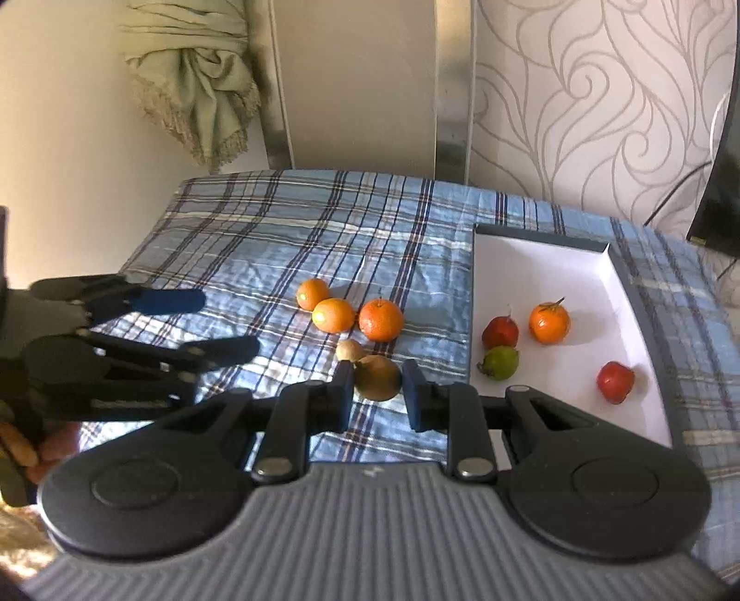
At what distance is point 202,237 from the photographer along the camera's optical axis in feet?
1.464

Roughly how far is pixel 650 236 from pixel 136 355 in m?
0.602

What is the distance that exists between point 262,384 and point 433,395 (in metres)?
0.210

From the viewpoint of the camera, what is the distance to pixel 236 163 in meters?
0.638

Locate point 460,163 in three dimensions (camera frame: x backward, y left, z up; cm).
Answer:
(-53.7, -14.1, 20.2)

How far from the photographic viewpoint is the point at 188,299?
220mm

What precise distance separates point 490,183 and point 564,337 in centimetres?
40.3

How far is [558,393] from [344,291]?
0.227 m

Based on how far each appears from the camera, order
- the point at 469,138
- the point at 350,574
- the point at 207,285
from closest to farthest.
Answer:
1. the point at 350,574
2. the point at 207,285
3. the point at 469,138

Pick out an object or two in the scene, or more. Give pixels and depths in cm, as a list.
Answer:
- red fruits (615, 382): 21.3 cm
- tray (555, 264): 35.4 cm
- tied curtain (199, 88): 46.2 cm
- orange (549, 322): 26.5 cm

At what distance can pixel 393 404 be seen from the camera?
0.255m

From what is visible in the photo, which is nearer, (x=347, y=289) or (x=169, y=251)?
(x=347, y=289)

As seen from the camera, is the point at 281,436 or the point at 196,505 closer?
the point at 196,505

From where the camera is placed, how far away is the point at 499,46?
0.430 meters

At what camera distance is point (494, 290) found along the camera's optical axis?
0.332 metres

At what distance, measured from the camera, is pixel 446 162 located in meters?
0.544

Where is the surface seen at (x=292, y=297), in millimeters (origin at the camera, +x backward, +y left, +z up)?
(-349, 86, -13)

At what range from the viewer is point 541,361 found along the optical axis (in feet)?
0.876
